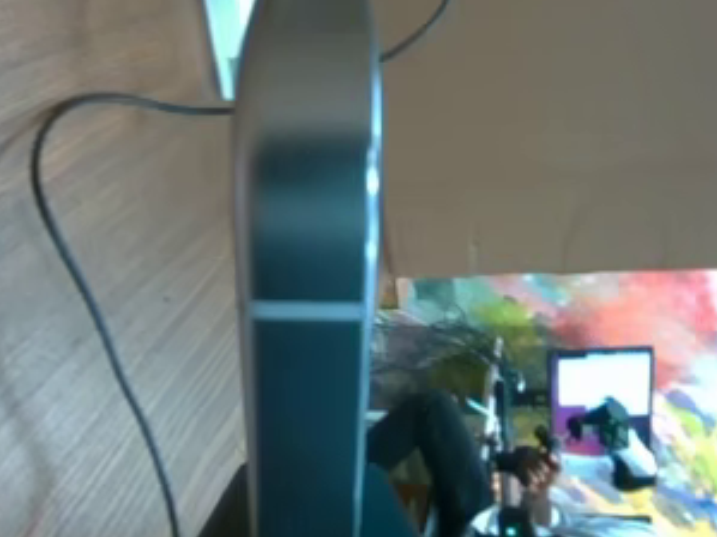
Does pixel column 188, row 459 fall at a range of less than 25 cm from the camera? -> No.
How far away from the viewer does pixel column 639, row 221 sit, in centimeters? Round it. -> 92 cm.
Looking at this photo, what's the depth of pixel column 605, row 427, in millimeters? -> 2510 mm.
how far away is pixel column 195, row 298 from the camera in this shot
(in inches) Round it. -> 19 in.
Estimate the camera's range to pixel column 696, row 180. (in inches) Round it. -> 35 in.
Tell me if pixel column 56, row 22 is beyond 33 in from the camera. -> No.
